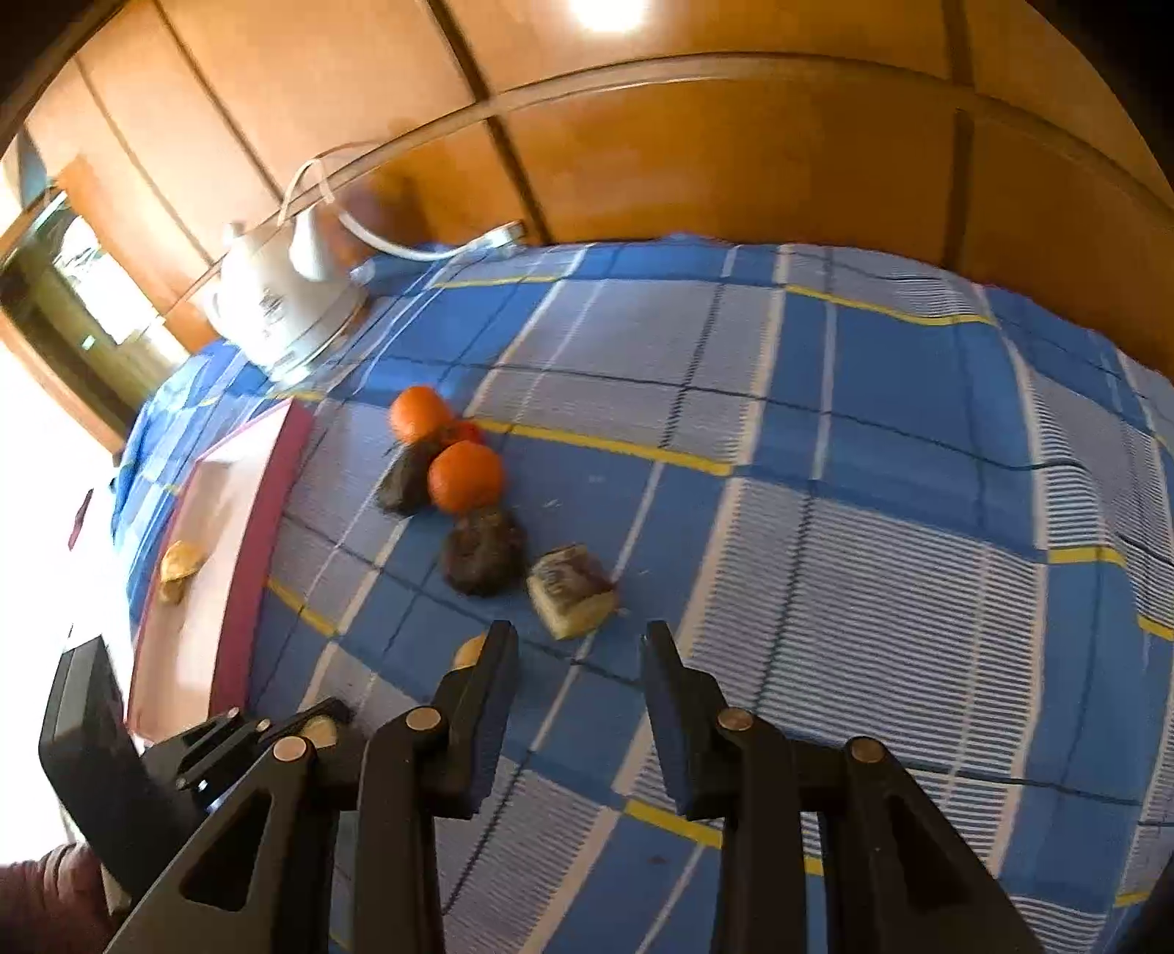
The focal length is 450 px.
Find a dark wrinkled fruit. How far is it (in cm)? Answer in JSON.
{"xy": [483, 558], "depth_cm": 19.7}
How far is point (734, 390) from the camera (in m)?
0.227
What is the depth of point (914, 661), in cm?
13.7
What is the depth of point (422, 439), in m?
0.241
